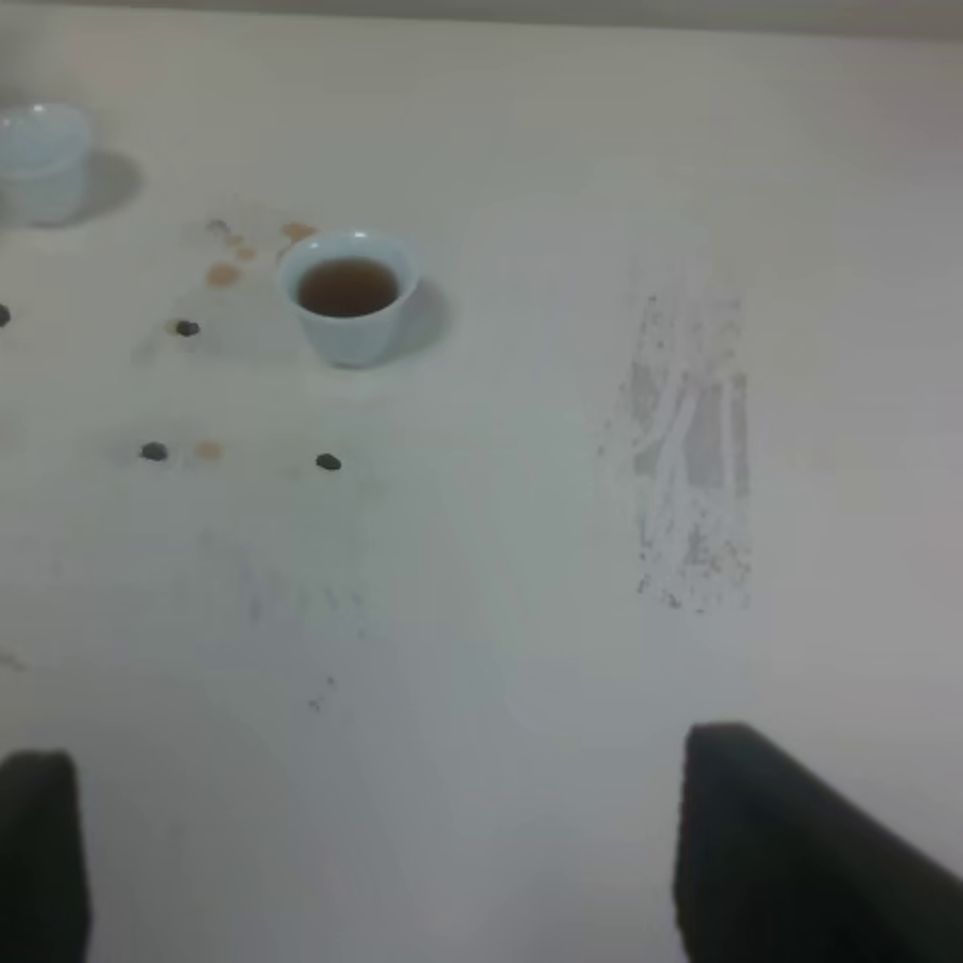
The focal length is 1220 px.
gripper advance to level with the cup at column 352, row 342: 389 mm
